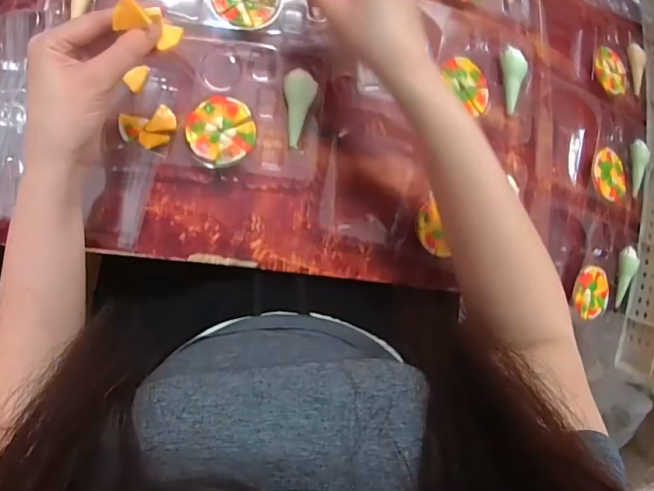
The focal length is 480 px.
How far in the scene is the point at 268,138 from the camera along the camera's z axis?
40.2 centimetres

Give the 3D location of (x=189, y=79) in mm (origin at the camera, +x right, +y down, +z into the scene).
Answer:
(-111, -145, 387)

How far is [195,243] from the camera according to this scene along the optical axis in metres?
0.395

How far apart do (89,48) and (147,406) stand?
23.3 cm

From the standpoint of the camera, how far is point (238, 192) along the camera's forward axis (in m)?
0.403

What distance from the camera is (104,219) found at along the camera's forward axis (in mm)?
379

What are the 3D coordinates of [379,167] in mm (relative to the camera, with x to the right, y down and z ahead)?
(49, -70, 432)

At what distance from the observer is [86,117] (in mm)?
251

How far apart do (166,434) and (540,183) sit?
16.65 inches

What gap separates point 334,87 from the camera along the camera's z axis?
407mm

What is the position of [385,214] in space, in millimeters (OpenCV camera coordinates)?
(53, -28, 430)

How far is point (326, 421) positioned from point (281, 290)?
216 millimetres

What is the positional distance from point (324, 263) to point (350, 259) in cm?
2.4

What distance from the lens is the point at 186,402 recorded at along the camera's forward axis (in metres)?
0.216

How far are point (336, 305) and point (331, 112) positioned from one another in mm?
168

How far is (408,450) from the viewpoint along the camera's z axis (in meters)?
0.206

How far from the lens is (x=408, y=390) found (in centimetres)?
23.1
